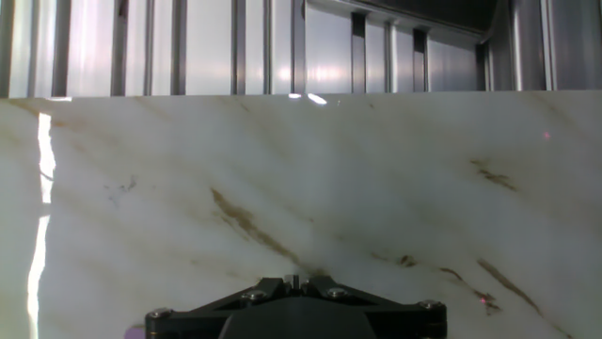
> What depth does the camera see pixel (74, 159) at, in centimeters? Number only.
27.9
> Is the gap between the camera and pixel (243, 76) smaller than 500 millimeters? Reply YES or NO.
YES.
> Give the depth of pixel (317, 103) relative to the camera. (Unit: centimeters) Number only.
27.8
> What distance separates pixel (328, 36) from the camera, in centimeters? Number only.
28.5
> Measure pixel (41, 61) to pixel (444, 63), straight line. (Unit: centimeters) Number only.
27.0
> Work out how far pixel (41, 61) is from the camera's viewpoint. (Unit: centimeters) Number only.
28.9
